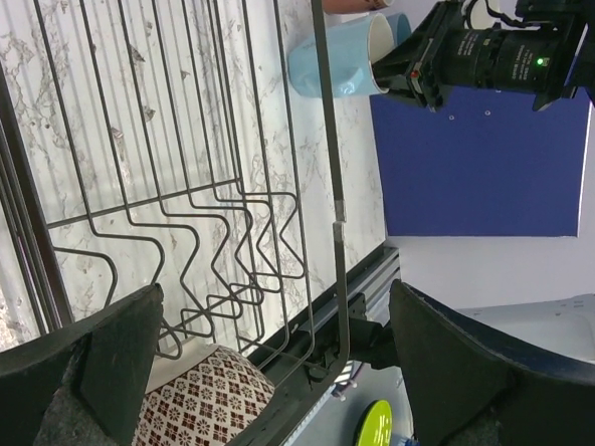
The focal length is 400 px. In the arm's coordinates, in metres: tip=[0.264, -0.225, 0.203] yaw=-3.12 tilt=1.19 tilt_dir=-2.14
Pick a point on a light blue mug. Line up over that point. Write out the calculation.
Light blue mug: pixel (359, 42)
Spot straight below the gripper: (44, 271)
Error right in the picture: about 0.266 m
Error up in the picture: about 0.229 m
Picture right, in the arm's axes = (cos(yaw), sin(yaw)) = (cos(-3.12), sin(-3.12)) = (-1.000, -0.022)
Picture up, in the arm's axes = (-sin(yaw), cos(yaw)) = (0.022, -1.000)
Move = error right * picture right + error up * picture up = 0.266 * (-1.000, -0.022) + 0.229 * (0.022, -1.000) = (-0.261, -0.235) m
Target = tip + move = (0.264, -0.225) + (-0.261, -0.235) = (0.003, -0.460) m
Length of the move = sqrt((-0.261)^2 + (-0.235)^2) = 0.351 m
Lined up before the move (within 0.02 m)? 0.351 >= 0.02, so no
